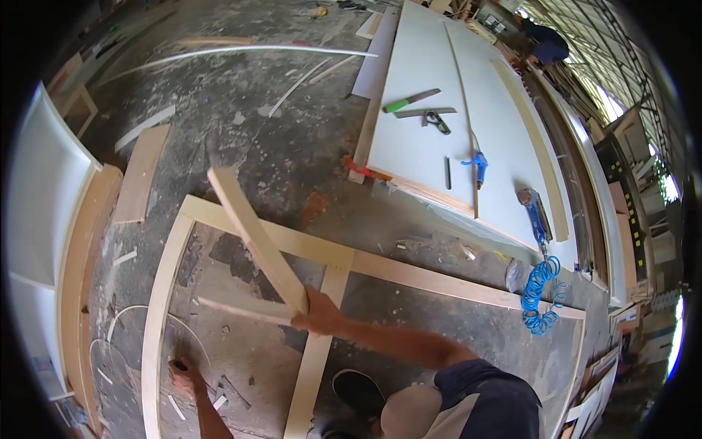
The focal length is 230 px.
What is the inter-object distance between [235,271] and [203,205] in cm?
21.0

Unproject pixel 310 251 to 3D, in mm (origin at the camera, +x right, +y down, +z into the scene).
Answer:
(-112, 52, 593)

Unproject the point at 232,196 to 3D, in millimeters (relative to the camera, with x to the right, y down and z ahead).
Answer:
(-232, -68, 391)

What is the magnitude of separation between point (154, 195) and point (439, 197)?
88.6cm

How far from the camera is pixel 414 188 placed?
591 millimetres

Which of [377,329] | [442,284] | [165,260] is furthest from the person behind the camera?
[442,284]

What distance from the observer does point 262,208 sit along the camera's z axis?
0.61 m

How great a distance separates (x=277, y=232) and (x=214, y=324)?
316 millimetres

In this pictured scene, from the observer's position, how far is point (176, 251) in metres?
0.47

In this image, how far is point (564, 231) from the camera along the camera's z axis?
0.64 m

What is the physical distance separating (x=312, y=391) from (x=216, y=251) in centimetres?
44.9

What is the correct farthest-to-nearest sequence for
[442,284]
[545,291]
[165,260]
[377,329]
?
[545,291]
[442,284]
[165,260]
[377,329]

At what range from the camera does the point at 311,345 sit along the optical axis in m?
0.51

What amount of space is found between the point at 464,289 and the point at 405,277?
23.5cm

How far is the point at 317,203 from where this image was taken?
0.65 m

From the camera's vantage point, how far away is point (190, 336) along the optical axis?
0.46m

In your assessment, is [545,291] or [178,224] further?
[545,291]

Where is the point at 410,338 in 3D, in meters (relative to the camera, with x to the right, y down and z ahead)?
(0.106, 0.196, 0.375)

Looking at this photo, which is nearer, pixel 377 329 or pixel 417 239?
pixel 377 329

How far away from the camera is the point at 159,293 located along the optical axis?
1.404ft

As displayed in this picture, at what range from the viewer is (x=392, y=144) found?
578mm

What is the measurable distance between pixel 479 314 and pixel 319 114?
928 mm
